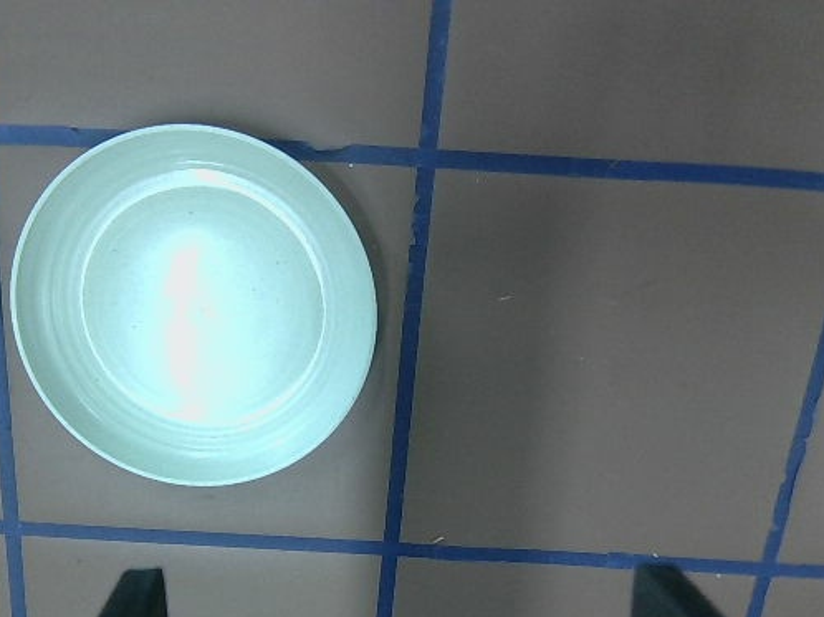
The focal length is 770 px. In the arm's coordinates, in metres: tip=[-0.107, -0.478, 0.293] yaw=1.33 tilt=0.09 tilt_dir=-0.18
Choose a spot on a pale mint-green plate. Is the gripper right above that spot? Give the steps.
Pale mint-green plate: pixel (194, 301)
Going straight down, the gripper lands at: (371, 321)
Error right in the picture ≈ -0.097 m
Error up in the picture ≈ 0.010 m
Picture right, in the arm's axes = (cos(yaw), sin(yaw)) = (cos(1.33), sin(1.33)) = (0.238, 0.971)
Picture up, in the arm's axes = (-sin(yaw), cos(yaw)) = (-0.971, 0.238)
Move = error right × picture right + error up × picture up = -0.097 × (0.238, 0.971) + 0.010 × (-0.971, 0.238) = (-0.033, -0.092) m
Goal = tip + move = (-0.107, -0.478) + (-0.033, -0.092) = (-0.140, -0.570) m
Length of the move = √((-0.033)² + (-0.092)²) = 0.098 m
Lined up (within 0.02 m)? 0.098 ≥ 0.02, so no
